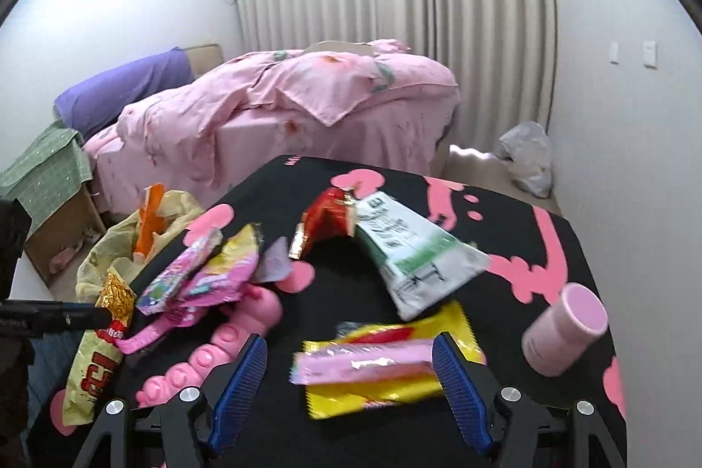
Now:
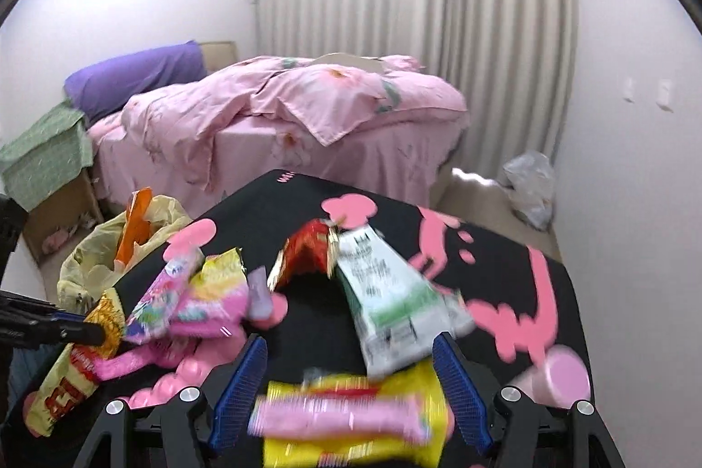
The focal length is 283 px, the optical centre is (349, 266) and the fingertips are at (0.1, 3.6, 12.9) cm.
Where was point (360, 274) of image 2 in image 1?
[380, 231]
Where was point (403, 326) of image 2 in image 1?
[428, 272]
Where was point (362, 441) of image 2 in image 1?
[404, 382]
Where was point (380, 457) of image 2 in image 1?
[422, 397]
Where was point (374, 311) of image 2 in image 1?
[399, 258]
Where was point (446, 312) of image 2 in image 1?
[466, 258]
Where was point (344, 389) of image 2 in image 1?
[378, 336]
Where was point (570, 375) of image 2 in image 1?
[587, 306]
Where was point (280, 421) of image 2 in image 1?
[321, 371]
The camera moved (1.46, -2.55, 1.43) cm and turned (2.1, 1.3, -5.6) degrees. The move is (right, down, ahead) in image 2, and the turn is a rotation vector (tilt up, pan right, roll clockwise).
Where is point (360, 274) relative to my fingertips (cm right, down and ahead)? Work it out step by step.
Match in image 1: (380, 231)
Lens distortion: small
Without the rotation = (380, 231) rotated by (-2.1, -1.3, 5.6) degrees = (376, 244)
Shift in y = 244 − 274 = -30 px
Pixels from centre = 244 − 266 = -22 px
Depth = (focal length × move down − pixels from centre × move ahead) / shift = (283 × (-2.55) − (-22) × 1.43) / (-30) = (-721.65 − (-31.46)) / (-30) = -690.19 / (-30) = 23.0 cm
Right of the camera = (x − centre x) × depth / focal length = (360 − 349) × 23.0 / 283 = 0.9 cm
Down from the camera = (y − centre y) × depth / focal length = (274 − 266) × 23.0 / 283 = 0.7 cm
From the fingertips = (right, down, depth) − fingertips = (0.9, 0.7, 23.0) − (0.1, 3.6, 12.9) = (0.8, -2.9, 10.1) cm
Between the fingers? no
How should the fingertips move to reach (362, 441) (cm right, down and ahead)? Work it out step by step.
Match in image 1: (404, 382)
Lens distortion: too large to triangulate
Depth ≈ 14.9 cm
Right of the camera ≈ 0.8 cm
Down from the camera ≈ 10.8 cm
From the fingertips = (right, down, depth) − fingertips = (0.8, 10.8, 14.9) − (0.1, 3.6, 12.9) = (0.7, 7.2, 2.0) cm
Between the fingers? no
